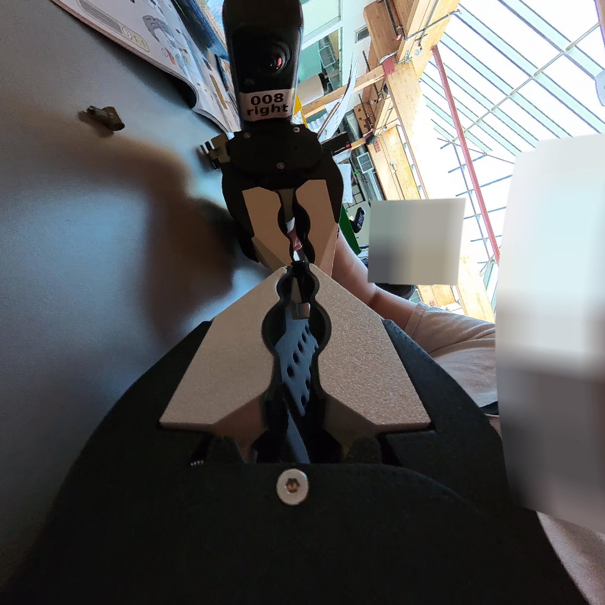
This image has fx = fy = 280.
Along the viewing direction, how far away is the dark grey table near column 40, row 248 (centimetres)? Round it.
9 centimetres
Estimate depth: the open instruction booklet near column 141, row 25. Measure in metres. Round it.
0.18 metres
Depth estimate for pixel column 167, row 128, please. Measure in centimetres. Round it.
19 centimetres
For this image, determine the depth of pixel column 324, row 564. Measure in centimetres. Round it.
4 centimetres
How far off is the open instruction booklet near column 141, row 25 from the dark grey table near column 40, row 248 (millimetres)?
198 millimetres
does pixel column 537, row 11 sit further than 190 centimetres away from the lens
Yes
